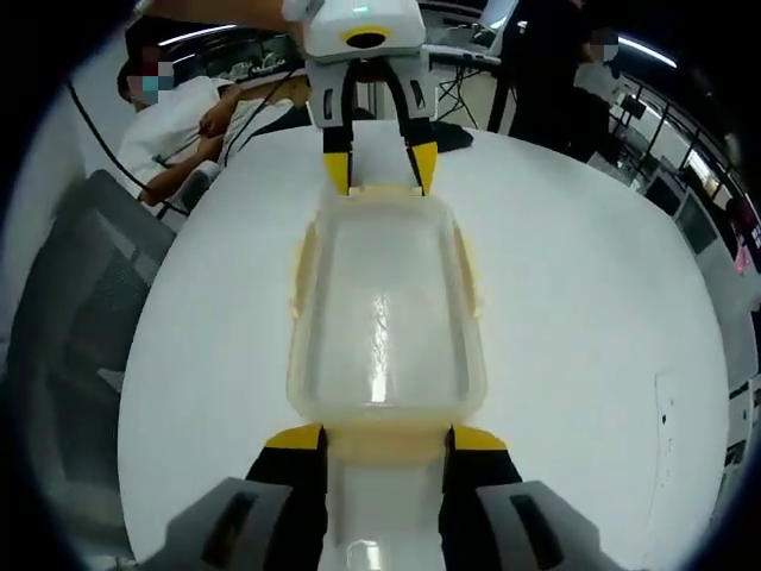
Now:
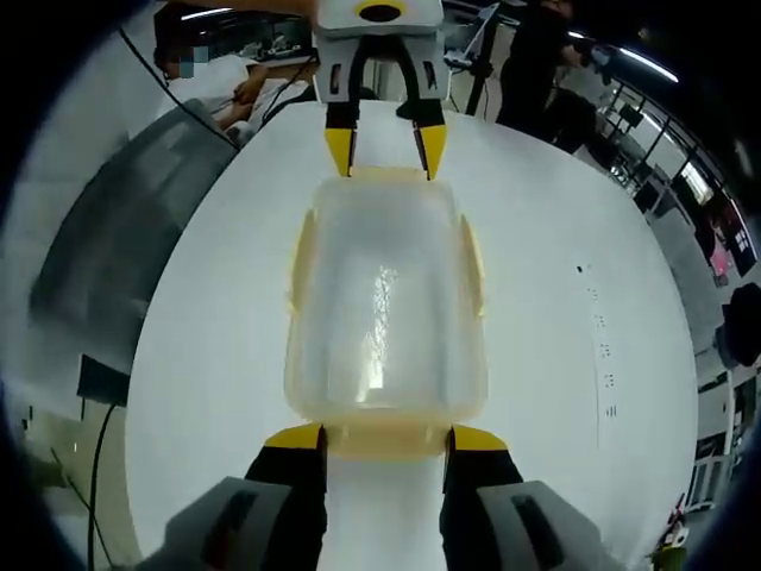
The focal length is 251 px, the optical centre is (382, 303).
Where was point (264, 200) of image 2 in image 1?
[198, 380]
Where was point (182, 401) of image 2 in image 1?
out of view
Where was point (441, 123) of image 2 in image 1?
moved
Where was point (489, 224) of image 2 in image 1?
[583, 400]
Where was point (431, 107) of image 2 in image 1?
moved
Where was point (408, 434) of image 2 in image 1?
moved
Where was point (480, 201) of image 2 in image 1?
[572, 348]
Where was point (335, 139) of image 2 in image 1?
moved
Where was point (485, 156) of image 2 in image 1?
[557, 221]
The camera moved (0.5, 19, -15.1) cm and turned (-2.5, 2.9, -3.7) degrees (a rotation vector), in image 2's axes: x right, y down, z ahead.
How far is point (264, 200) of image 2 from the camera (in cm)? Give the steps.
Same point in image 1: (198, 380)
Lens distortion: too large to triangulate
Depth ≈ 30.0 cm
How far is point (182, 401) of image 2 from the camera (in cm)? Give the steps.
Same point in image 1: out of view, so can't triangulate
Depth ≈ 18.0 cm
